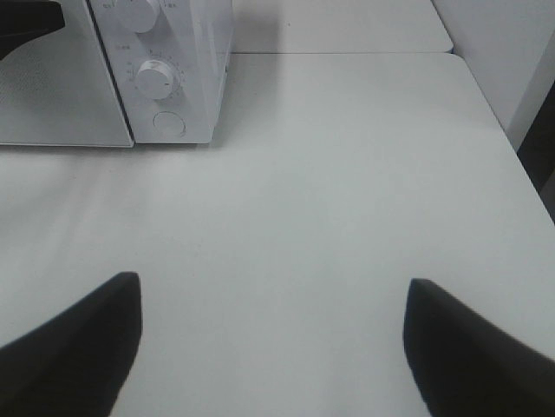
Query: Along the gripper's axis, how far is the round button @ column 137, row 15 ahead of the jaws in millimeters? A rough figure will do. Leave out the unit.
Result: 333
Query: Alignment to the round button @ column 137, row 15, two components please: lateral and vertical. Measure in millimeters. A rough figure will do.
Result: 124 to the left, 87 up
